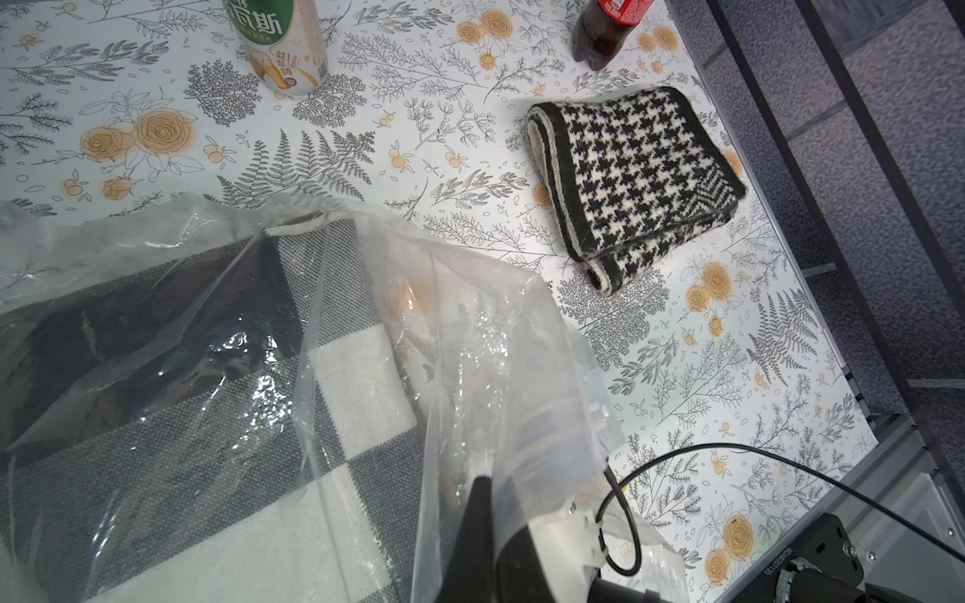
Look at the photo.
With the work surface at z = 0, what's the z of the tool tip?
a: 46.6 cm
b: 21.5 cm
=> b
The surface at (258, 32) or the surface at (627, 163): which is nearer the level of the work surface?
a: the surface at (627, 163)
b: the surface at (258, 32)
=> a
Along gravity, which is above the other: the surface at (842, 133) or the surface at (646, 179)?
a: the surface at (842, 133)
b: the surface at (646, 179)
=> a
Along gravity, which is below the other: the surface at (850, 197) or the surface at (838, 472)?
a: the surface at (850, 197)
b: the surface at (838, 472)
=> b
